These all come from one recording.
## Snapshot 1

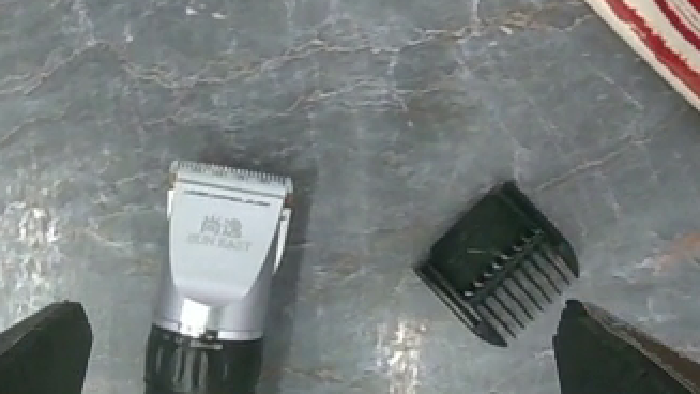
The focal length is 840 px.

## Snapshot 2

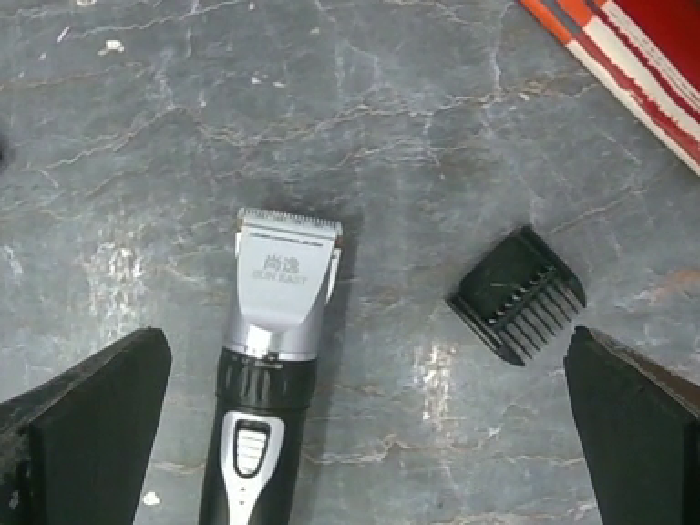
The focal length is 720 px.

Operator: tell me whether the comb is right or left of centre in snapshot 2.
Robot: right
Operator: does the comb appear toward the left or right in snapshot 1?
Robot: right
